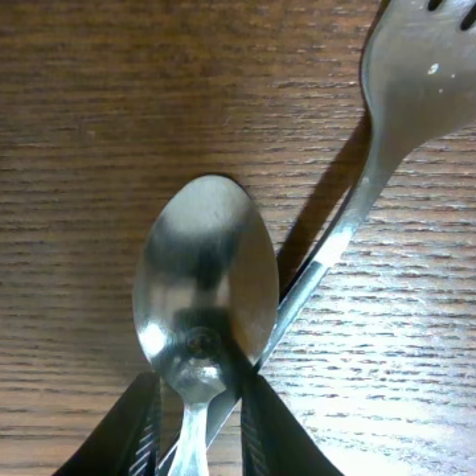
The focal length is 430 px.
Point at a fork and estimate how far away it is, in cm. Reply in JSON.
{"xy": [451, 46], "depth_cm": 7.2}
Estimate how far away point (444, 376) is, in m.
0.10
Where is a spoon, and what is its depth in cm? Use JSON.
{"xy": [206, 277], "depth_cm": 8.7}
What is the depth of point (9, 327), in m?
0.10
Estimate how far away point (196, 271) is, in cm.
8.7
